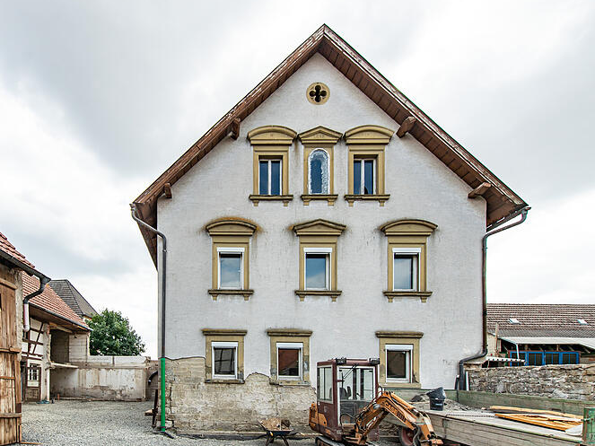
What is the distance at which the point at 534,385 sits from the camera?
465 inches

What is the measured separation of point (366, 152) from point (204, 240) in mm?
5156

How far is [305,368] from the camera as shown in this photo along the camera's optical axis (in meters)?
13.8

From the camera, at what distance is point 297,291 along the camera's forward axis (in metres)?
14.0

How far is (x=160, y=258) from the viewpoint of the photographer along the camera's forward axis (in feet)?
47.2

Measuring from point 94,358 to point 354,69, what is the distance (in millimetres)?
20568

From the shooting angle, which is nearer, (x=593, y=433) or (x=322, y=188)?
(x=593, y=433)

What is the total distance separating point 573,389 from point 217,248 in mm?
8981

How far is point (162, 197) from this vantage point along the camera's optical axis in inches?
571

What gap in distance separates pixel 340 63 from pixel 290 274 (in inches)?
241

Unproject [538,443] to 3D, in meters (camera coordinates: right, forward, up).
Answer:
(3.29, 7.19, -3.01)

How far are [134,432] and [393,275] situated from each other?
802 centimetres

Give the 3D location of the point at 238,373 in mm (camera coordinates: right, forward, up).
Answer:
(-1570, 13833, -3991)

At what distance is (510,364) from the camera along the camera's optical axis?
20.0 m

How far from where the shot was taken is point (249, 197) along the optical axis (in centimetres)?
1445

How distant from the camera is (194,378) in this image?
1377 cm

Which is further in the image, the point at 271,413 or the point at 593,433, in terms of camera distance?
the point at 271,413

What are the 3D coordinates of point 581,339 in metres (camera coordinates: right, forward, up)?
(11.06, 20.58, -4.53)

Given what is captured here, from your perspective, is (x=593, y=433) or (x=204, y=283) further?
(x=204, y=283)

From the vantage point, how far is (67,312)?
26376 mm

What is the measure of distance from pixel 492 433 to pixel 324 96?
9.86m
